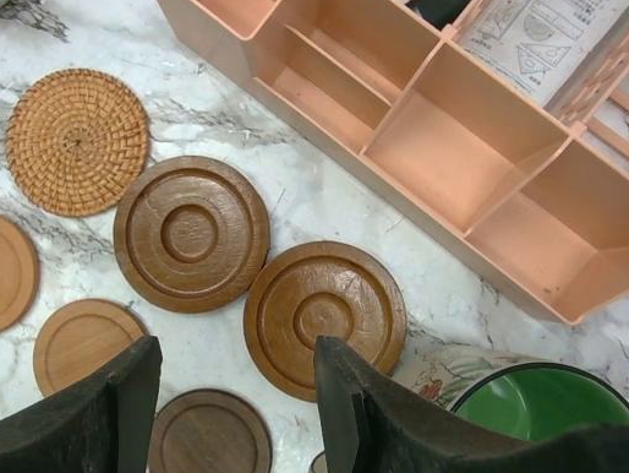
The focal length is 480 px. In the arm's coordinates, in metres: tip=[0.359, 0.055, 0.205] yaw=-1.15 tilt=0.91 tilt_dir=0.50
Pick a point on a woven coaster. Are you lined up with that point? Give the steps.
Woven coaster: at (78, 126)
Where the gripper would land if lowered vertically: (270, 319)
Offset right in the picture ~ -0.138 m
Offset up in the picture ~ 0.138 m
Picture right, in the arm's axes = (cos(yaw), sin(yaw)) = (cos(-1.15), sin(-1.15)) = (0.408, -0.913)
Picture up, in the arm's axes = (-sin(yaw), cos(yaw)) = (0.913, 0.408)
Move = offset right * picture right + offset up * picture up = -0.138 * (0.408, -0.913) + 0.138 * (0.913, 0.408) = (0.070, 0.182) m
Target = tip + move = (0.359, 0.055) + (0.070, 0.182) = (0.429, 0.237) m
Length of the move = sqrt(0.070**2 + 0.182**2) = 0.195 m
Lined up (within 0.02 m)? 0.195 >= 0.02, so no
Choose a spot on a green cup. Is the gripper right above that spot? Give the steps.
Green cup: at (528, 398)
Where the gripper would land if lowered vertically: (270, 319)
Offset right in the picture ~ 0.166 m
Offset up in the picture ~ -0.051 m
Picture right, in the arm's axes = (cos(yaw), sin(yaw)) = (cos(-1.15), sin(-1.15)) = (0.408, -0.913)
Picture up, in the arm's axes = (-sin(yaw), cos(yaw)) = (0.913, 0.408)
Move = offset right * picture right + offset up * picture up = 0.166 * (0.408, -0.913) + (-0.051) * (0.913, 0.408) = (0.021, -0.172) m
Target = tip + move = (0.359, 0.055) + (0.021, -0.172) = (0.380, -0.117) m
Length of the move = sqrt(0.021**2 + (-0.172)**2) = 0.173 m
Lined up (within 0.02 m)? 0.173 >= 0.02, so no
